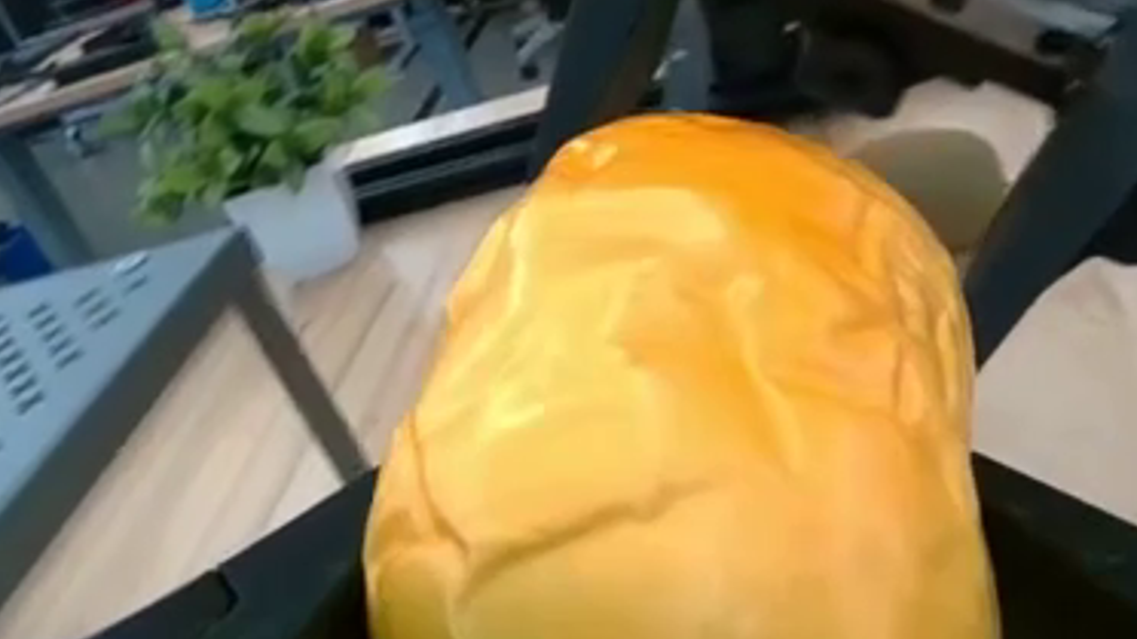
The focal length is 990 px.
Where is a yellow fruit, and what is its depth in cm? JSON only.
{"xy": [686, 622], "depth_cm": 6.8}
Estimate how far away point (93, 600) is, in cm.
41.5
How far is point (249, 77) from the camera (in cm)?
55.5
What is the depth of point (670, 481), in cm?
7.2
